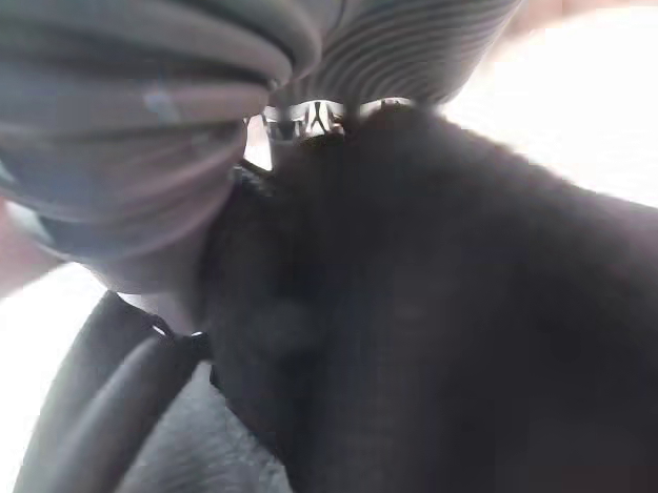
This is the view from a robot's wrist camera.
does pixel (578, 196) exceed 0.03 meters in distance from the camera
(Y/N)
Y.

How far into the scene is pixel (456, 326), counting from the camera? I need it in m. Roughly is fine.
0.06 meters.

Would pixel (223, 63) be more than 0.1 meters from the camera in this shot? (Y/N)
N.

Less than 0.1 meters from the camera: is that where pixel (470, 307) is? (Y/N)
Y.

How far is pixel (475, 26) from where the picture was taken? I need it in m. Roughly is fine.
0.07 meters.

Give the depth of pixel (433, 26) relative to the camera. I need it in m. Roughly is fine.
0.07 meters.

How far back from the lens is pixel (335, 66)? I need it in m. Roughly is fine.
0.08 meters.

